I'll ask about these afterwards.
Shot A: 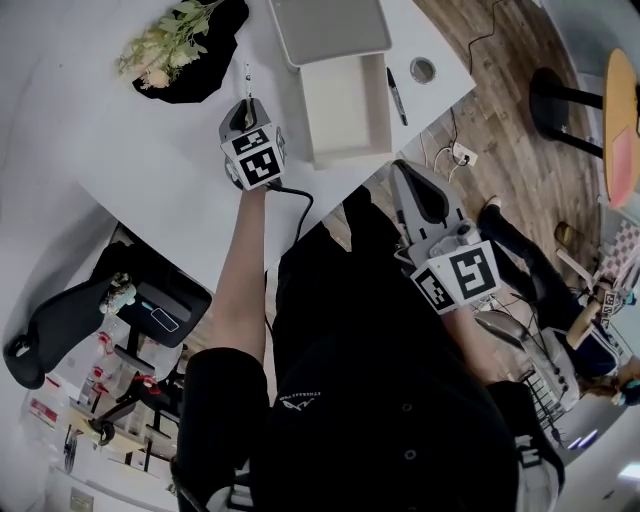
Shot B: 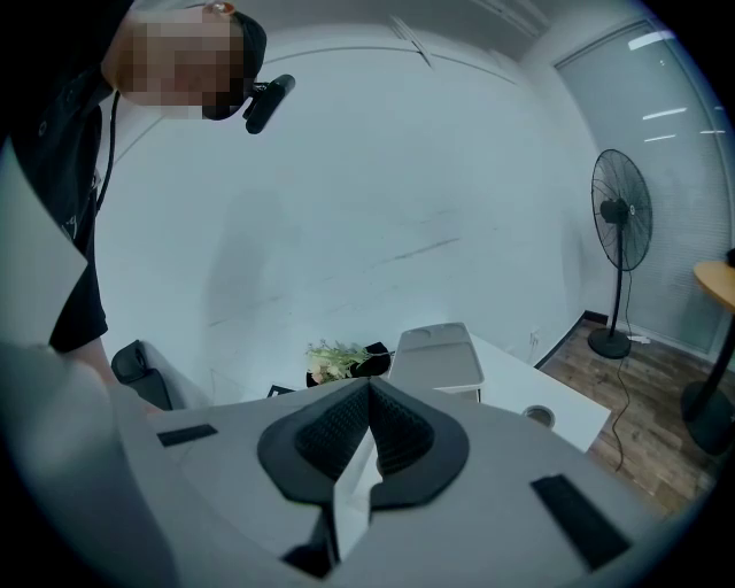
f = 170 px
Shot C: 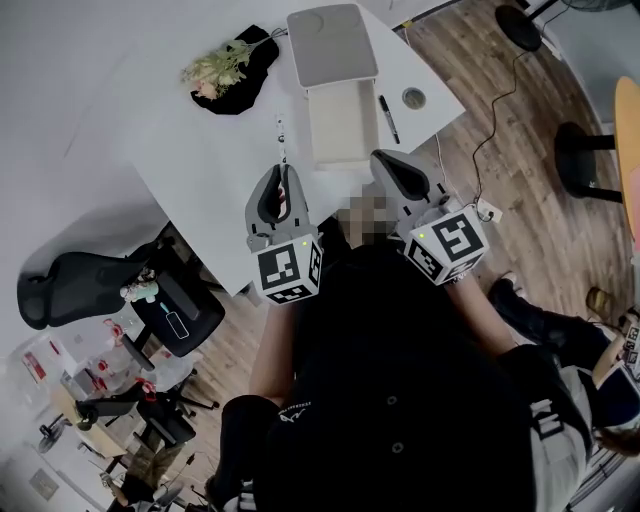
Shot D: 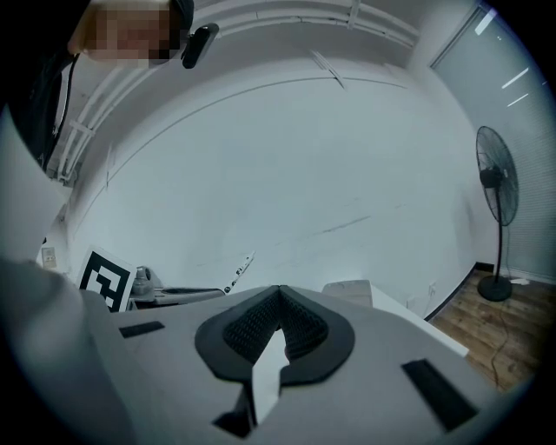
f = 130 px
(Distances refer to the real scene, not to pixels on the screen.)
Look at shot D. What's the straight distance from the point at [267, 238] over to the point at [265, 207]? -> 6.4 inches
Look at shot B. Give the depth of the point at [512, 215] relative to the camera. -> 26.5 inches
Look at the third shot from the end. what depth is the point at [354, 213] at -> 21.7 inches
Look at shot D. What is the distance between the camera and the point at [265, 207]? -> 26.6 inches
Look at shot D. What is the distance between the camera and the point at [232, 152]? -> 27.4 inches
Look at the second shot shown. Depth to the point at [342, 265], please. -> 22.5 inches
